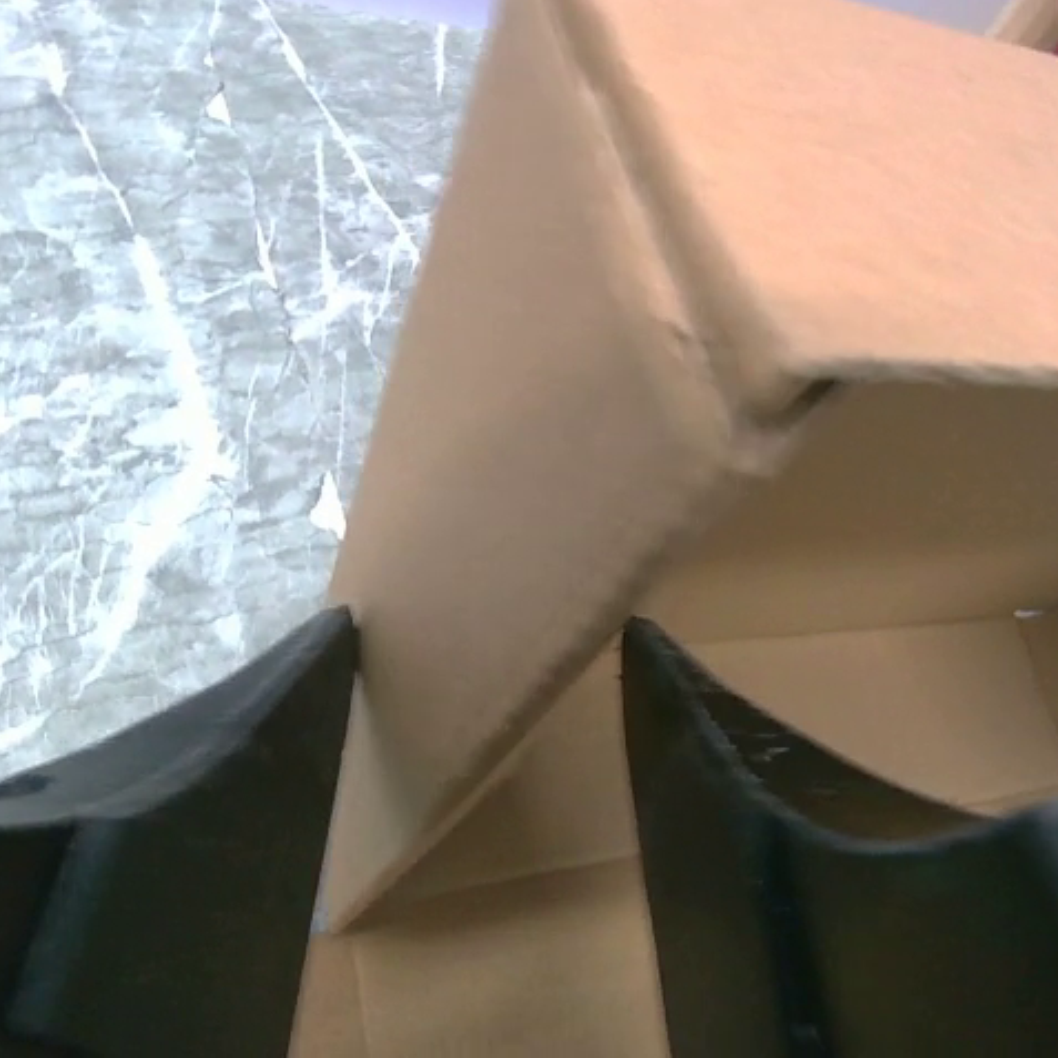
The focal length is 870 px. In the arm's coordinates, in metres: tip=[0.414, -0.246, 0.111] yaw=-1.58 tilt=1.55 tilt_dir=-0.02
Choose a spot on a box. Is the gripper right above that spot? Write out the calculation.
Box: at (817, 353)
Where the gripper would land: (486, 634)
Gap right in the image ~ -0.001 m
Gap up in the image ~ -0.025 m, after correcting for the viewing angle (in raw pixels, the point is above the landing spot)
Image right, in the arm's axes = (cos(yaw), sin(yaw)) = (cos(-1.58), sin(-1.58)) = (-0.009, -1.000)
Image up, in the arm's axes = (-sin(yaw), cos(yaw)) = (1.000, -0.009)
Move = gap right * image right + gap up * image up = -0.001 * (-0.009, -1.000) + (-0.025) * (1.000, -0.009) = (-0.025, 0.001) m
Target = tip + move = (0.414, -0.246) + (-0.025, 0.001) = (0.389, -0.245) m
Length of the move = sqrt((-0.025)**2 + 0.001**2) = 0.025 m
Lined up (within 0.02 m)? 0.025 >= 0.02, so no
